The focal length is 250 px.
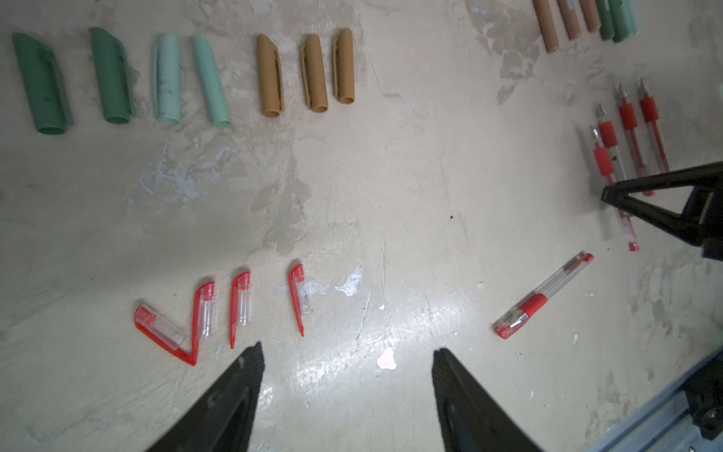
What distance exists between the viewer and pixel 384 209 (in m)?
0.23

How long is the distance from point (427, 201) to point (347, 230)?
0.275 feet

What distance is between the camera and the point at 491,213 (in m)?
0.26

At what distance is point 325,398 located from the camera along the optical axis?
0.671ft

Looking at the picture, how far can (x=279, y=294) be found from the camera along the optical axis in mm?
200

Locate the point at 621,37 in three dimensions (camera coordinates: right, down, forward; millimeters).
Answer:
(352, -215, 323)

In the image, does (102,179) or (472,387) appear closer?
(472,387)

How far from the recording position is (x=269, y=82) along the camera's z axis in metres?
0.20

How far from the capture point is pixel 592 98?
31.2 centimetres

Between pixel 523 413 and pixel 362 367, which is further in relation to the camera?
pixel 523 413

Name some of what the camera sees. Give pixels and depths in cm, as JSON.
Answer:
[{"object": "table", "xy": [391, 176], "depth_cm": 23.1}, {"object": "red caps", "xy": [240, 301], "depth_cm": 18.7}]

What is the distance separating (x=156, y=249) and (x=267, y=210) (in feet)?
0.26

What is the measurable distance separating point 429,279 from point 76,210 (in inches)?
10.70

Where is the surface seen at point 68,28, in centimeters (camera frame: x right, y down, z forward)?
(-19.1, -12.2, 17.2)

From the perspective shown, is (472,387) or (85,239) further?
(85,239)

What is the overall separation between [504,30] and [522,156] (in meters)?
0.13

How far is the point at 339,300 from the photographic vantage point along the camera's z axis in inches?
8.35

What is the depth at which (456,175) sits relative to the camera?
250 millimetres
